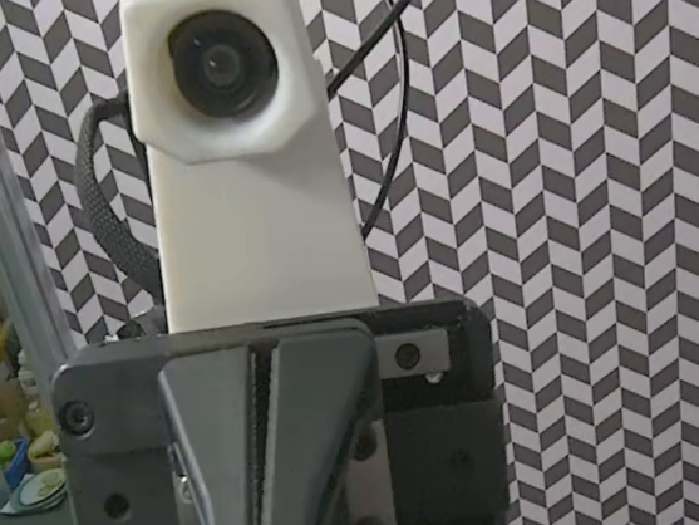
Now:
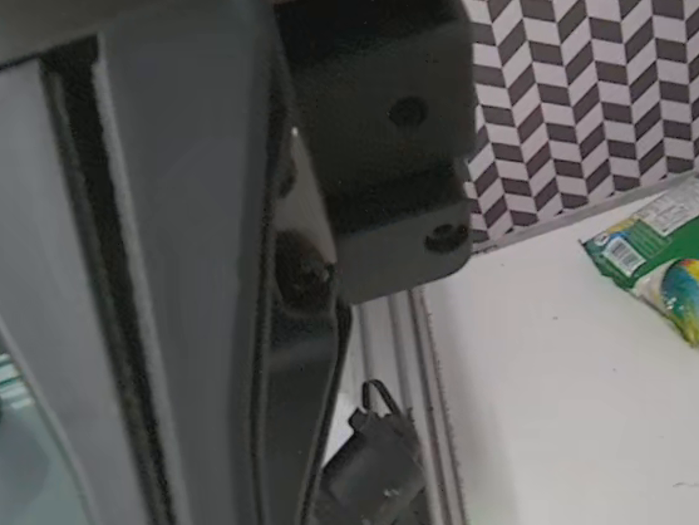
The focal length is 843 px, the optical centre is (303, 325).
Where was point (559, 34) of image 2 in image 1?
[598, 475]
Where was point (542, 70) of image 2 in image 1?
[580, 501]
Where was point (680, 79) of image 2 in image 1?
out of view
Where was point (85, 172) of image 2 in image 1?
moved
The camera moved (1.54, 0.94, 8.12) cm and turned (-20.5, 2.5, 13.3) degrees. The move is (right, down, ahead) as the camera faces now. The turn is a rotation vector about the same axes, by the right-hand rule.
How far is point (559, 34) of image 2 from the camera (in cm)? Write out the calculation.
Same point in image 1: (598, 475)
Lens distortion: small, but non-square pixels can throw off triangulation
Depth ≈ 62.9 cm
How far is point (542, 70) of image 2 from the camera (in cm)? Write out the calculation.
Same point in image 1: (580, 501)
Lens distortion: small, but non-square pixels can throw off triangulation
Depth ≈ 64.9 cm
